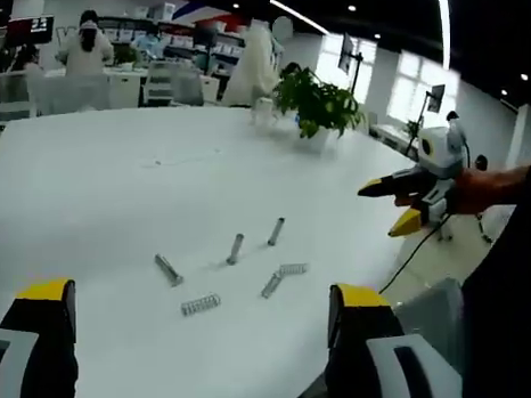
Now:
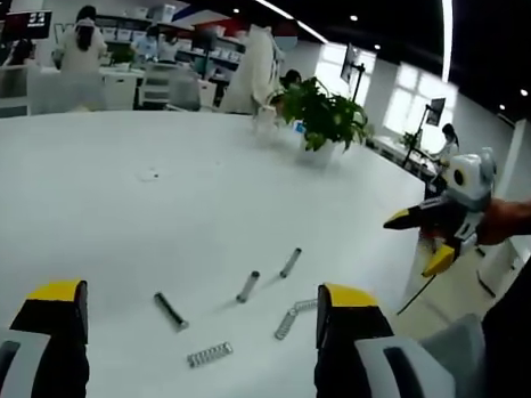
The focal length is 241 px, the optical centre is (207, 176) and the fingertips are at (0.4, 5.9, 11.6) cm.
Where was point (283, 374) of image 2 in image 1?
[267, 327]
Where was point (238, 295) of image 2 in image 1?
[228, 258]
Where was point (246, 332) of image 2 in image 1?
[234, 288]
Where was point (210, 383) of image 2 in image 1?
[200, 330]
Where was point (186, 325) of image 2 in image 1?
[181, 280]
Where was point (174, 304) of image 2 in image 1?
[170, 263]
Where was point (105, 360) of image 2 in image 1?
[108, 308]
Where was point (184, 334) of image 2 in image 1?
[179, 288]
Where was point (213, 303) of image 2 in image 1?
[205, 263]
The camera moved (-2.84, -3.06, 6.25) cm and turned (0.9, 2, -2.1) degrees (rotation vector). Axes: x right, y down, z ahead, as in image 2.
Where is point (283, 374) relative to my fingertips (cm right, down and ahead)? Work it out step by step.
In image 1: (267, 327)
Lens distortion: too large to triangulate
Depth by eye ≈ 20.5 cm
Right of the camera ≈ 9.1 cm
Down from the camera ≈ 23.8 cm
Offset = (right, down, depth) − fingertips = (9.1, 23.8, 20.5) − (0.4, 5.9, 11.6) = (8.7, 17.9, 8.9) cm
Between the fingers? no
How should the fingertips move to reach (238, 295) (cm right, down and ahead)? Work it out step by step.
In image 1: (228, 258)
Lens distortion: too large to triangulate
Depth by eye ≈ 30.5 cm
Right of the camera ≈ 4.4 cm
Down from the camera ≈ 16.7 cm
Offset = (right, down, depth) − fingertips = (4.4, 16.7, 30.5) − (0.4, 5.9, 11.6) = (4.0, 10.8, 18.9) cm
Between the fingers? no
